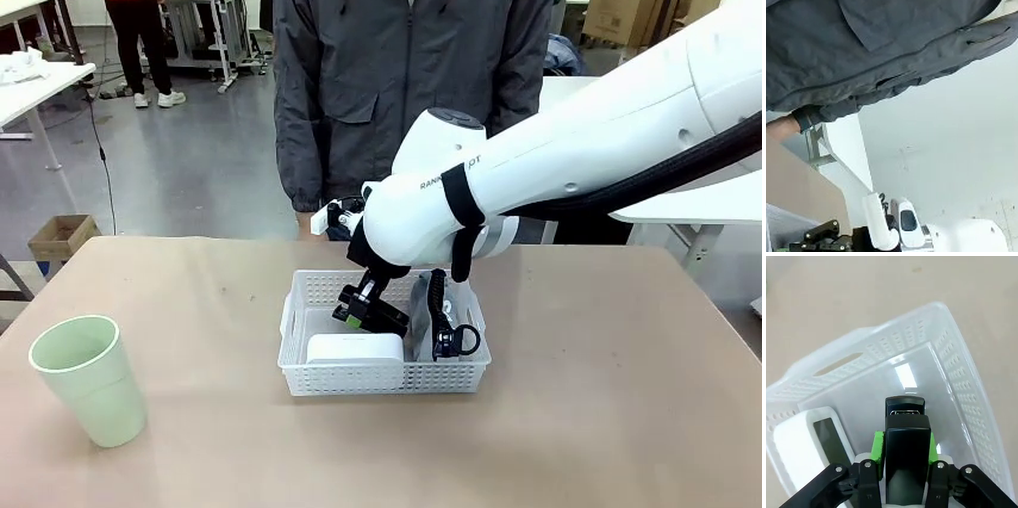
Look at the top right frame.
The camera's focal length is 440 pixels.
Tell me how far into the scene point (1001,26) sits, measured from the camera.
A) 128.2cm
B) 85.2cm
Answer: B)
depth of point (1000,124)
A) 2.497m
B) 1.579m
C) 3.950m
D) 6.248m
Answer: C)
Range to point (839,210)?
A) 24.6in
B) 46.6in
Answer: B)
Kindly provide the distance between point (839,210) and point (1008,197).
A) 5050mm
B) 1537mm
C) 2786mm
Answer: C)
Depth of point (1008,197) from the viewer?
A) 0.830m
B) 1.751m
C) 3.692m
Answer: C)
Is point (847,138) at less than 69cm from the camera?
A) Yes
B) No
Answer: B)
